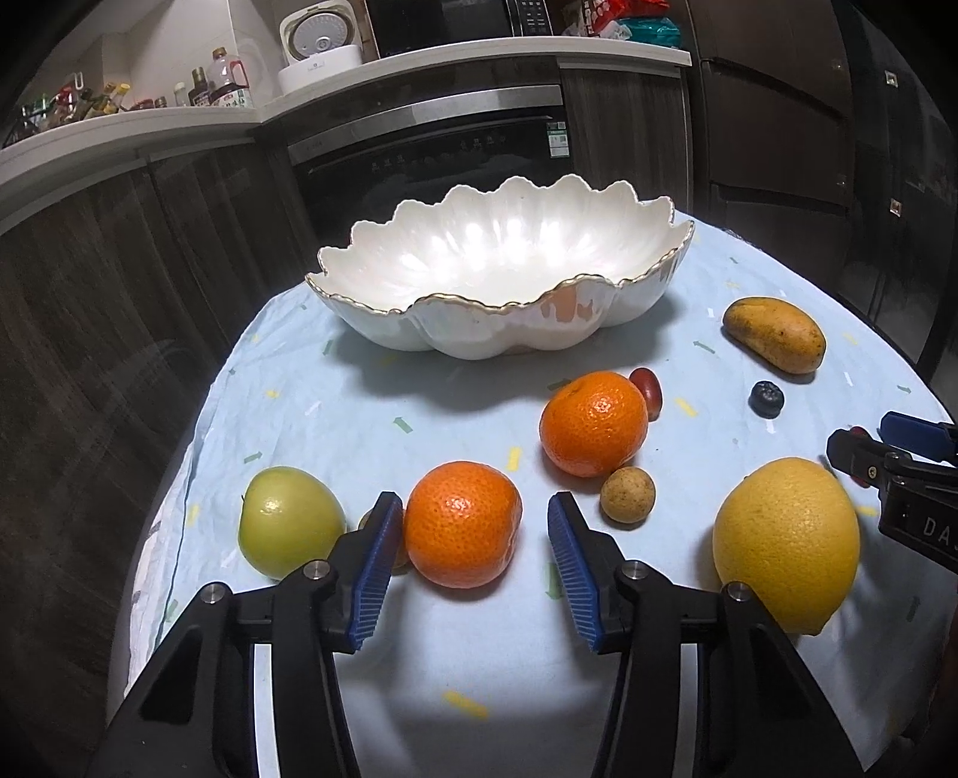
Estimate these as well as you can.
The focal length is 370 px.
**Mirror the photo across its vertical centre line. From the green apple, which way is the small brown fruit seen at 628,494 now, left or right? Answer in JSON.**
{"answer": "left"}

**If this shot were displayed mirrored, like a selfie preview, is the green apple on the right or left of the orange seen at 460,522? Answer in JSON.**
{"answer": "right"}

